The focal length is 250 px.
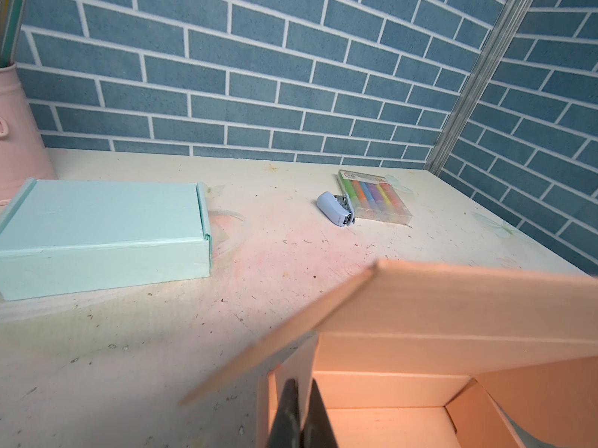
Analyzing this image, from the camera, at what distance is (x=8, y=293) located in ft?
0.61

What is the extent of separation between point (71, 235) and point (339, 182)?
1.351 feet

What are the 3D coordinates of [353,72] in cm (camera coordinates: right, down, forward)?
(11.0, -28.7, 53.9)

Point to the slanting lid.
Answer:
[492,306]

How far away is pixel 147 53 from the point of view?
0.40 metres

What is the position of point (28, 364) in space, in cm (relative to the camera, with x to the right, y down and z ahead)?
(-18.0, 8.7, 16.0)

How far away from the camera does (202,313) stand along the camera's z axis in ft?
0.71

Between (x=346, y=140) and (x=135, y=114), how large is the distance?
43.1 centimetres

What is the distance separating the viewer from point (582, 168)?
0.49 metres

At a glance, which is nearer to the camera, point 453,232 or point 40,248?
point 40,248

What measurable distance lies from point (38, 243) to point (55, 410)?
11.2 cm

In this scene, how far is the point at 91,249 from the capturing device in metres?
0.20

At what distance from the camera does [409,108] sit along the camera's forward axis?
2.108 feet

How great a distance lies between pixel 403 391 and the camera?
173 mm

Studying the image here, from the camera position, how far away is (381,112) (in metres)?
0.62

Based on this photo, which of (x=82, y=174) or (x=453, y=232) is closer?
(x=82, y=174)

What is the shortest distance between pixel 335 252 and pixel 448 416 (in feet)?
0.62

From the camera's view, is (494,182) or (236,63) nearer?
(236,63)
